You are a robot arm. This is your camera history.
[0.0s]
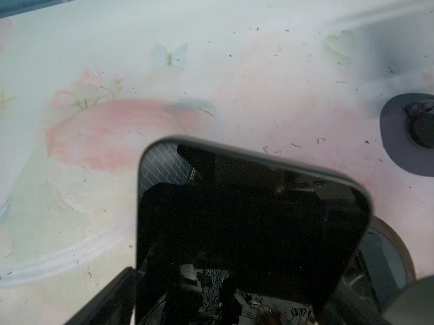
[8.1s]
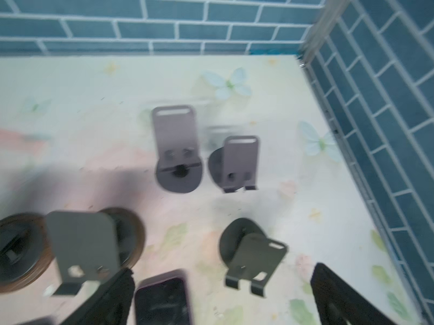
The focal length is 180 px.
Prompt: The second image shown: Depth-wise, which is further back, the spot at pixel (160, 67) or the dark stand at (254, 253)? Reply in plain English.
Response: Farther: the spot at pixel (160, 67)

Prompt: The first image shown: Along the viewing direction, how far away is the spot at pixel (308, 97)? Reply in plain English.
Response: That's 19.8 centimetres.

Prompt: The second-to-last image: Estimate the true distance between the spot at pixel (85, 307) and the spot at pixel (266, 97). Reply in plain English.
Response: ~20.4 centimetres

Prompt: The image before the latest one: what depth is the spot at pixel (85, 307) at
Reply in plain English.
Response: Approximately 6.7 centimetres.

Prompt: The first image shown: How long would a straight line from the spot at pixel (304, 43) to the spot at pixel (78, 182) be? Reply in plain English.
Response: Roughly 28.4 centimetres.

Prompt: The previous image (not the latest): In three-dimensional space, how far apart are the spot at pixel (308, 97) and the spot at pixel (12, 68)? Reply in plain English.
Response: About 34.7 centimetres.

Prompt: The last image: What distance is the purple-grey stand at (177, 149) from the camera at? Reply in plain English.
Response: Roughly 26.7 centimetres.

